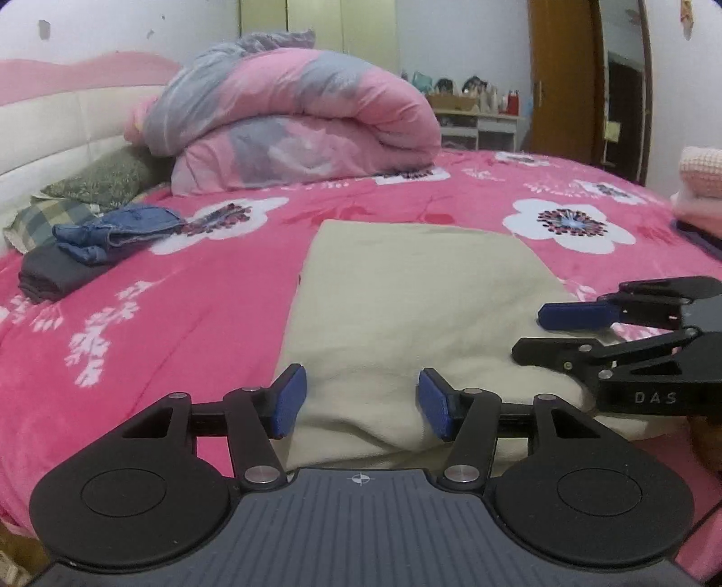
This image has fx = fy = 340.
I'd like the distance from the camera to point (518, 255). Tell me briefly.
Seen from the camera, point (518, 255) lies at a depth of 28.1 centimeters.
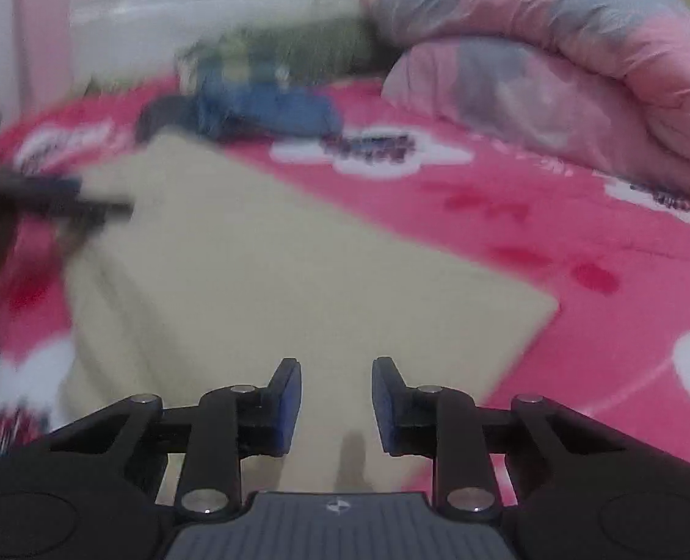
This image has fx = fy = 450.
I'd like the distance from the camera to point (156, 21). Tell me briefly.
Seen from the camera, point (156, 21) lies at a depth of 86.3 centimeters.
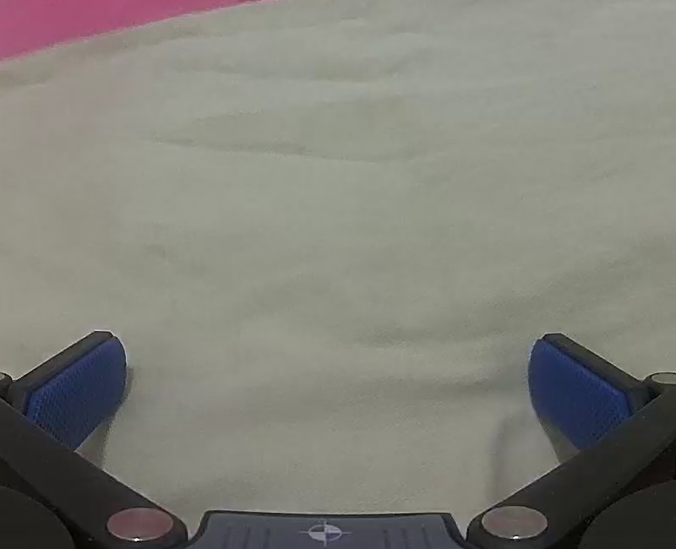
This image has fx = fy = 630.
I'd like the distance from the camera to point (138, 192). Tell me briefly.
Seen from the camera, point (138, 192) lies at a depth of 20.3 centimeters.
